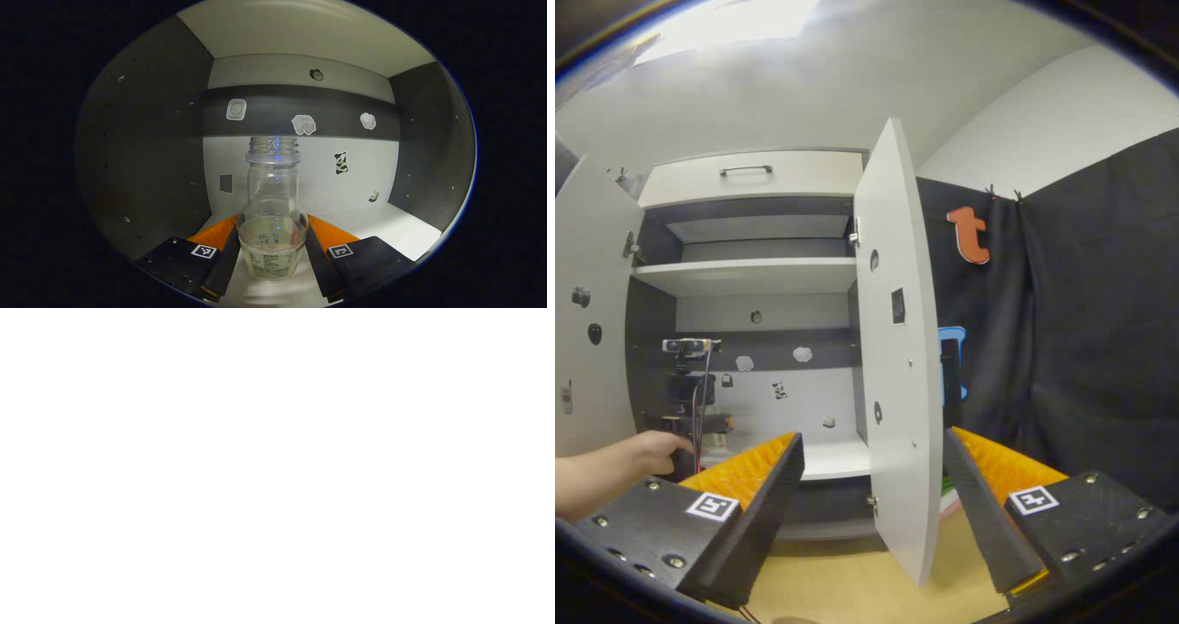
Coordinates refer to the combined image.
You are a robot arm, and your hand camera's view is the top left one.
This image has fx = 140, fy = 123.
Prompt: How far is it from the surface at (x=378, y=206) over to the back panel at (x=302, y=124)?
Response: Approx. 12.9 in.

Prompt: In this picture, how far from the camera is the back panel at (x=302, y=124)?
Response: Approx. 9.6 in.

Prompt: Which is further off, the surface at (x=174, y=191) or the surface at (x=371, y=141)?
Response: The surface at (x=371, y=141).

